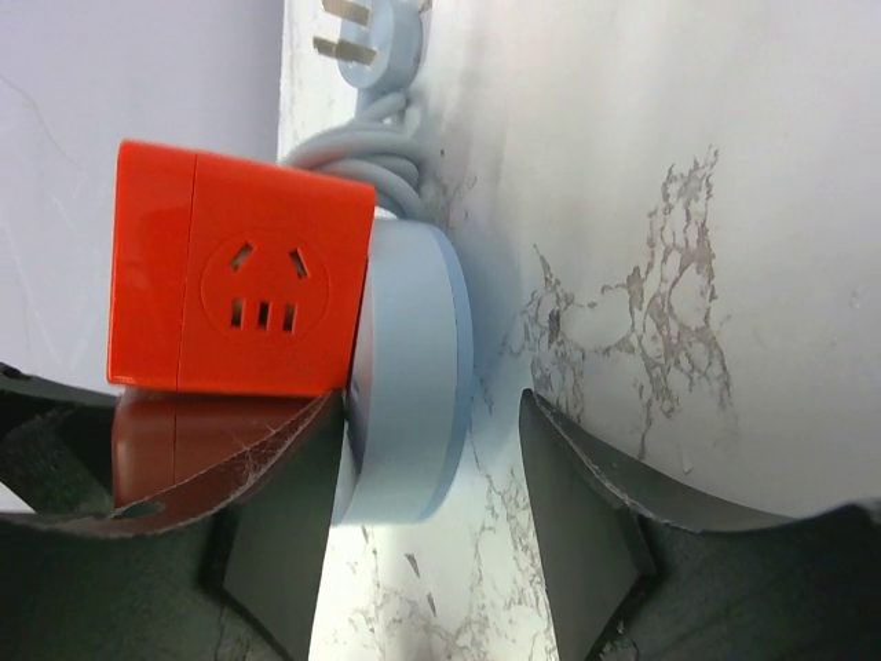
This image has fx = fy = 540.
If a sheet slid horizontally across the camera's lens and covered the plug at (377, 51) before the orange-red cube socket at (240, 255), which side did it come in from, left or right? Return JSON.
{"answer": "right"}
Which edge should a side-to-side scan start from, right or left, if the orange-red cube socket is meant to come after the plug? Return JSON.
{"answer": "right"}
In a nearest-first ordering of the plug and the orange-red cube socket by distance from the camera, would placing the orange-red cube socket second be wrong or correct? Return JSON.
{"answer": "wrong"}
